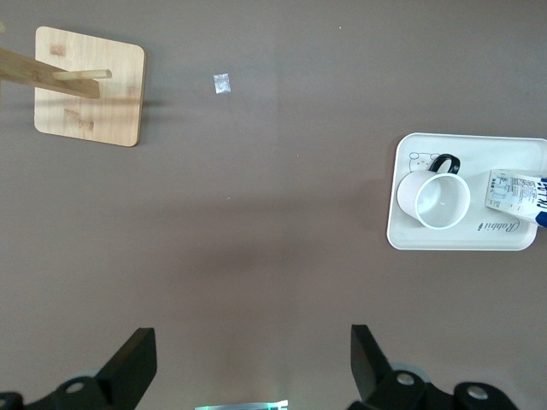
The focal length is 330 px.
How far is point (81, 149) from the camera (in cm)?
55.2
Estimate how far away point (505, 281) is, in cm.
67.7
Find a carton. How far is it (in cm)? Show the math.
Pixel: (517, 192)
Endpoints: (515, 216), (522, 172)
Size in pixels = √((522 - 515)² + (216 - 172)²) = 45 px
True size ≈ 7.6 cm
Depth = focal length × true size / size in pixels = 330 × 7.6 / 45 = 55.7 cm
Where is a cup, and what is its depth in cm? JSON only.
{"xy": [442, 201], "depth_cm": 61.2}
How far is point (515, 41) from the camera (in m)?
0.572
